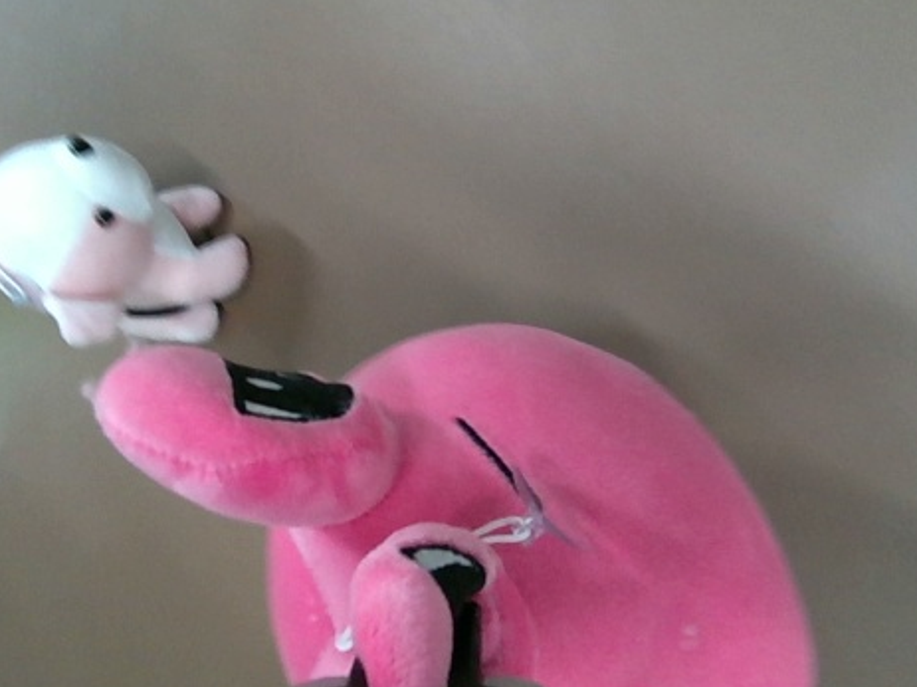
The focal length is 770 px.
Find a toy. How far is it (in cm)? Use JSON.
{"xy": [68, 230], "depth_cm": 44.6}
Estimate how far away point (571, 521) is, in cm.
17.3
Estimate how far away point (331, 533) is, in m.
0.170
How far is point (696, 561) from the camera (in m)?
0.175
